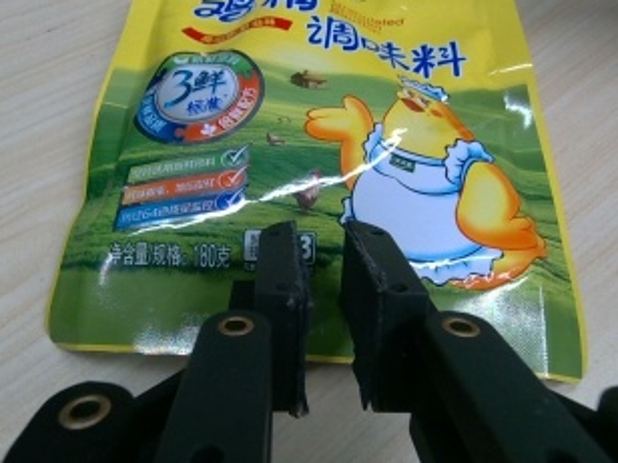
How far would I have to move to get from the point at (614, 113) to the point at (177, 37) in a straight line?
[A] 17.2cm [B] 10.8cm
[A]
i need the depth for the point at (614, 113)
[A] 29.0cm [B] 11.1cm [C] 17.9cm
[C]
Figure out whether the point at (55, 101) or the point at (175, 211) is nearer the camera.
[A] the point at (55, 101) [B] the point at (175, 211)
[B]
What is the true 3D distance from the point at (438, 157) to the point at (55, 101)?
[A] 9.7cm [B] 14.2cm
[B]
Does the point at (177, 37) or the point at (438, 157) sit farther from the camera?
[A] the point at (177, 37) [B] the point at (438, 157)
[A]
